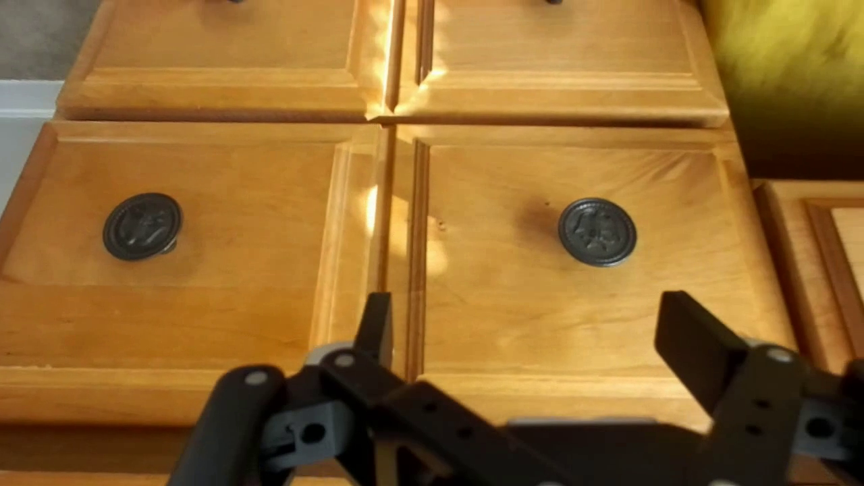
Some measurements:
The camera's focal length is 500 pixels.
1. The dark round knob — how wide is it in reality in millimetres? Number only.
31
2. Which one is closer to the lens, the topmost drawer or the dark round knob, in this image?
dark round knob
